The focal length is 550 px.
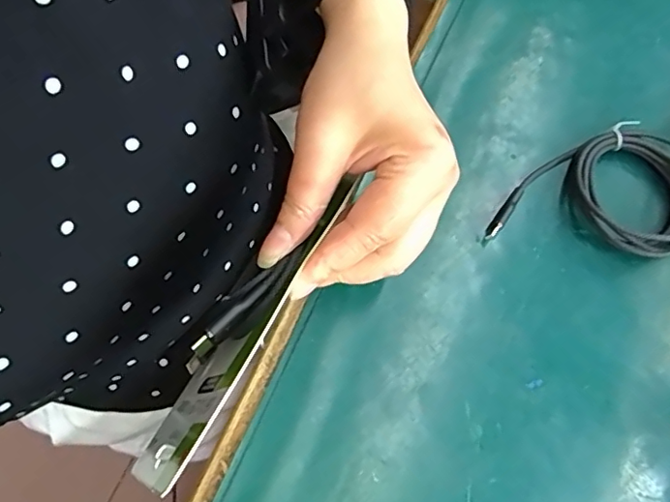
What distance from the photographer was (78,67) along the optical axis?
209 mm

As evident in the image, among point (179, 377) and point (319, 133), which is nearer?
point (319, 133)

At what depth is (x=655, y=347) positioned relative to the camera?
31.7 cm

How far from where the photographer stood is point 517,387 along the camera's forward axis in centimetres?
31.5

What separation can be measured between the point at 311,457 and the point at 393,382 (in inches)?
2.45

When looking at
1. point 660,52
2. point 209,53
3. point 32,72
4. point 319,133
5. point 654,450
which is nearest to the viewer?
point 32,72

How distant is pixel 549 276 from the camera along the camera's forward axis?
0.331 meters

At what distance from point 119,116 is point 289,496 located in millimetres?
214

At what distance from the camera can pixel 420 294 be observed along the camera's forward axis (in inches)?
12.86

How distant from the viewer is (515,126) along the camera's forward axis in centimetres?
35.6

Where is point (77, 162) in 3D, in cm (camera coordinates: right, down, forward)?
(-10.4, -3.6, 22.6)

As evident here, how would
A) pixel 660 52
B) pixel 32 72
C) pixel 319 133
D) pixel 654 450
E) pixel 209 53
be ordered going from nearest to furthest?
pixel 32 72 → pixel 319 133 → pixel 209 53 → pixel 654 450 → pixel 660 52

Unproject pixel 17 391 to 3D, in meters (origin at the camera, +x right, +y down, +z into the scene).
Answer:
(-0.148, 0.066, 0.261)

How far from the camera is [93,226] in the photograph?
24.3cm

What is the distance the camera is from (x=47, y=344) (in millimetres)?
256

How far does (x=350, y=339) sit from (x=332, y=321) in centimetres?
1.5

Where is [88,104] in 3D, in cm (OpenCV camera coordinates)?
(-9.6, -5.7, 21.8)

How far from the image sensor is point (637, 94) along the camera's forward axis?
0.363 meters

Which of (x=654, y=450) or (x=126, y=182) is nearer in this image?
(x=126, y=182)

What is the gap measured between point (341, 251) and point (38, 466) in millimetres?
1007

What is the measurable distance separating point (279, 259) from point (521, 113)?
210mm

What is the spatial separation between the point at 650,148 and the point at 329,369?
0.243 meters

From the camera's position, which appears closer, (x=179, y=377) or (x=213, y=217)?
(x=213, y=217)
